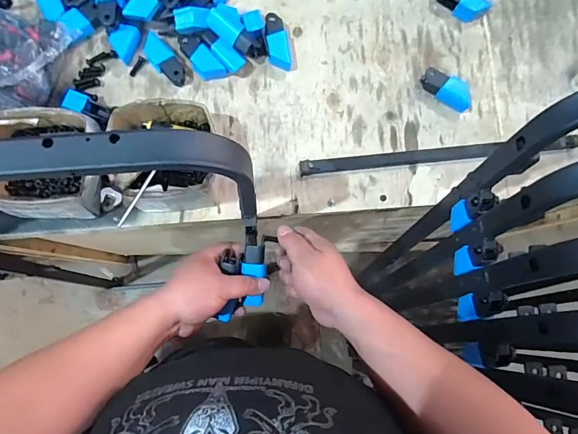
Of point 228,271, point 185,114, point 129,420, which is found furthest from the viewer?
point 185,114

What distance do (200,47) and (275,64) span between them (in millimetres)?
120

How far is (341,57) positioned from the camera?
2.328ft

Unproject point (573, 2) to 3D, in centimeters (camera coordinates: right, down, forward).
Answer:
(51.1, -38.2, 80.1)

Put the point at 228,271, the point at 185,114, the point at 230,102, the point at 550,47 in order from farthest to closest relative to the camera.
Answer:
1. the point at 550,47
2. the point at 230,102
3. the point at 185,114
4. the point at 228,271

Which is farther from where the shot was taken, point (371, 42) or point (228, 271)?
point (371, 42)

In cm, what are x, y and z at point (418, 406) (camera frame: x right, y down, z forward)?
(11.6, 17.2, 35.8)

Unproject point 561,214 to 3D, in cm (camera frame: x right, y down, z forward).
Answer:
(67.3, 0.1, 104.6)

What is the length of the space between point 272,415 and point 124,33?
2.021 feet

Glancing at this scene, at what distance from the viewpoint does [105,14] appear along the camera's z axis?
24.68 inches

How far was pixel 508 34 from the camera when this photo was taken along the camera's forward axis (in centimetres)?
76.4

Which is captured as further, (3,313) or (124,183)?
(3,313)

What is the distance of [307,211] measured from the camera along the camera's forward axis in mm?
647

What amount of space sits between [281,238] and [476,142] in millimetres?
408

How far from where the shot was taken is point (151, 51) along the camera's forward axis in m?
0.653

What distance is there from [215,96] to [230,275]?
330 millimetres

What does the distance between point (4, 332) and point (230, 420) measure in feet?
4.449

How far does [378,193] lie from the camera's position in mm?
665

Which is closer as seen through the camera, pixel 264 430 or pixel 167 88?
pixel 264 430

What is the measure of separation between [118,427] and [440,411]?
26.8 centimetres

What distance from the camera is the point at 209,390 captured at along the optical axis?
11.98 inches

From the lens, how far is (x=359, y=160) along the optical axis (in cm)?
66.2

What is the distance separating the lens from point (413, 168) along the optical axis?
67.9 centimetres
